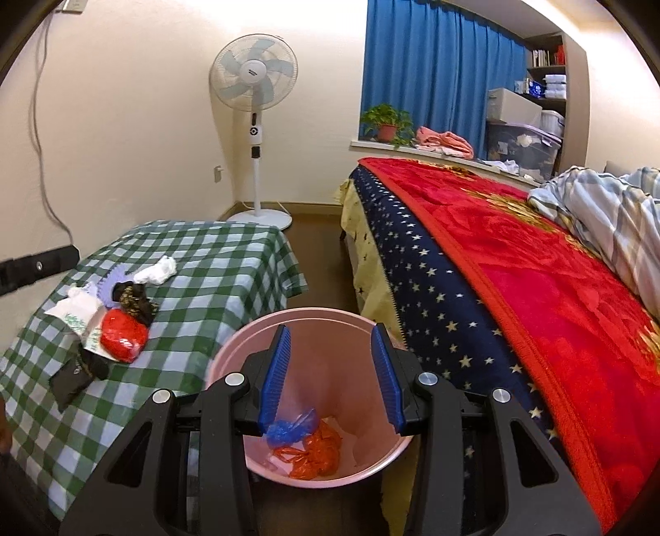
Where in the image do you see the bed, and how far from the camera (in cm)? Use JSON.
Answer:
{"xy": [516, 268], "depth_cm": 22.5}

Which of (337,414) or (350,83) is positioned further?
(350,83)

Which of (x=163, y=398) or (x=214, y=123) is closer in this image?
(x=163, y=398)

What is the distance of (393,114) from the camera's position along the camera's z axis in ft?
4.85

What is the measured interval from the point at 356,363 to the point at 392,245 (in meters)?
0.19

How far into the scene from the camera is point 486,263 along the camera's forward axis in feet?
0.79

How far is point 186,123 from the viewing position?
80.8 centimetres

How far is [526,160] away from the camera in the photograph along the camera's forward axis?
4.730 feet

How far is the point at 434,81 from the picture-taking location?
1615 mm

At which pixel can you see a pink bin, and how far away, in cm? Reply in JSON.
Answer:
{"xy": [256, 334], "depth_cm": 33.2}

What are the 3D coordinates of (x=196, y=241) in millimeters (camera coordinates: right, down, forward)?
(-305, -66, 519)

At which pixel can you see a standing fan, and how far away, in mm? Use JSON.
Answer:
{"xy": [256, 124], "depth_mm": 1133}

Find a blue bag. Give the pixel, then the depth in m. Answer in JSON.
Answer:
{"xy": [291, 429], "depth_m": 0.402}

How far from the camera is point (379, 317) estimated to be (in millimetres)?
393

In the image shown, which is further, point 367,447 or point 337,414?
point 337,414

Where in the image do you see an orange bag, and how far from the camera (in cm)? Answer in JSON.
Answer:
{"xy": [318, 452], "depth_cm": 37.5}

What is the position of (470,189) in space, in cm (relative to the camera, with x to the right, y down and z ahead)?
(40.7, -23.4, 62.3)

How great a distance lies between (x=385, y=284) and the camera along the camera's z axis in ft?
1.30

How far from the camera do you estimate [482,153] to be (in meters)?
1.91

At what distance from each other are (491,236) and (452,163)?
145.7 cm

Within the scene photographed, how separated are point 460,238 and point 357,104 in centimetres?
137.4

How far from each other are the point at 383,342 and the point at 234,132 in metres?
1.65
